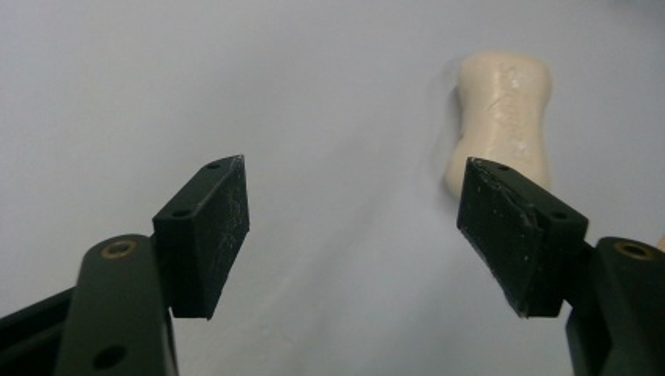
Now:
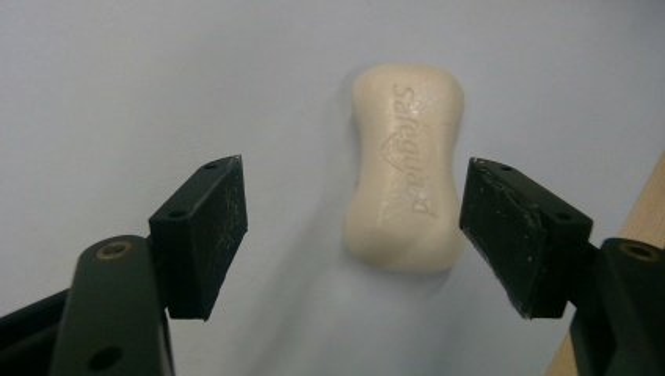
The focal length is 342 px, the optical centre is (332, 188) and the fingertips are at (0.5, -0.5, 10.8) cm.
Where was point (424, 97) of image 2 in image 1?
[525, 75]
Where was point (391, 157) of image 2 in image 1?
[496, 116]
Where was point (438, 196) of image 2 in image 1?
[533, 149]
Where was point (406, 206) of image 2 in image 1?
[508, 152]
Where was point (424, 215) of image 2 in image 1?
[521, 161]
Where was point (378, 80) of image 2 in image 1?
[486, 60]
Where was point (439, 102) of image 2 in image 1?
[537, 80]
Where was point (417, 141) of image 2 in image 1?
[519, 107]
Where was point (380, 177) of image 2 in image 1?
[485, 130]
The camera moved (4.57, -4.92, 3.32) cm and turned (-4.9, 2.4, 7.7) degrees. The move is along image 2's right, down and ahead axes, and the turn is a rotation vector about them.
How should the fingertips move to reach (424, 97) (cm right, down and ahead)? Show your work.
In image 1: (525, 75)
Lens distortion: small
Without the rotation = (525, 75) rotated by (4.9, -2.4, -7.7) degrees = (494, 20)
Disparity in y = 20 - 97 = -77 px
Pixels from centre = 20 - 188 = -168 px
Depth = (focal length * move down - pixels from centre * move ahead) / disparity = (342 * (-4.92) - (-168) * 3.32) / (-77) = (-1682.64 - (-557.76)) / (-77) = -1124.88 / (-77) = 14.6 cm
Right of the camera = (x - centre x) * depth / focal length = (424 - 332) * 14.6 / 342 = 3.9 cm
Down from the camera = (y - centre y) * depth / focal length = (97 - 188) * 14.6 / 342 = -3.9 cm
From the fingertips = (right, down, depth) - fingertips = (3.9, -3.9, 14.6) - (0.5, -0.5, 10.8) = (3.4, -3.4, 3.8) cm
Would the fingertips close on that exact spot? no
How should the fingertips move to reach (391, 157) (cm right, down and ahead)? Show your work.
In image 1: (496, 116)
Lens distortion: small
Without the rotation = (496, 116) rotated by (4.9, -2.4, -7.7) degrees = (469, 66)
Disparity in y = 66 - 157 = -91 px
Pixels from centre = 66 - 188 = -122 px
Depth = (focal length * move down - pixels from centre * move ahead) / disparity = (342 * (-4.92) - (-122) * 3.32) / (-91) = (-1682.64 - (-405.04)) / (-91) = -1277.6 / (-91) = 14.0 cm
Right of the camera = (x - centre x) * depth / focal length = (391 - 332) * 14.0 / 342 = 2.4 cm
Down from the camera = (y - centre y) * depth / focal length = (157 - 188) * 14.0 / 342 = -1.3 cm
From the fingertips = (right, down, depth) - fingertips = (2.4, -1.3, 14.0) - (0.5, -0.5, 10.8) = (1.9, -0.8, 3.2) cm
Would the fingertips close on that exact spot? no
